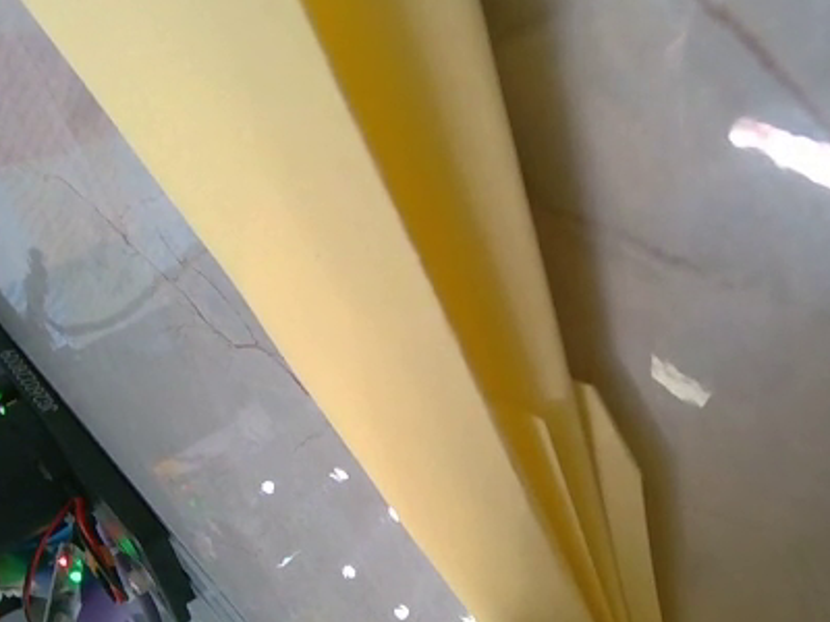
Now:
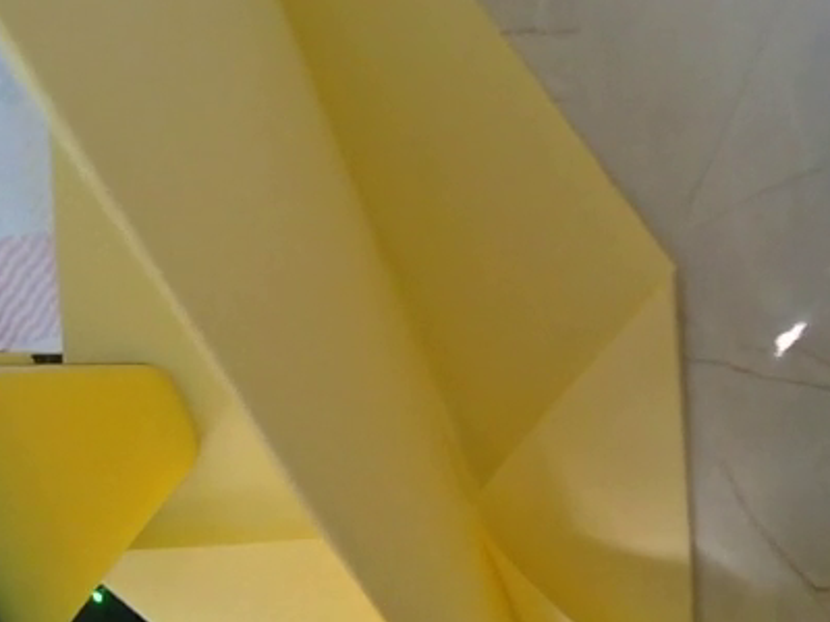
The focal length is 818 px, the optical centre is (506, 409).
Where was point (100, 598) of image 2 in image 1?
[5, 407]
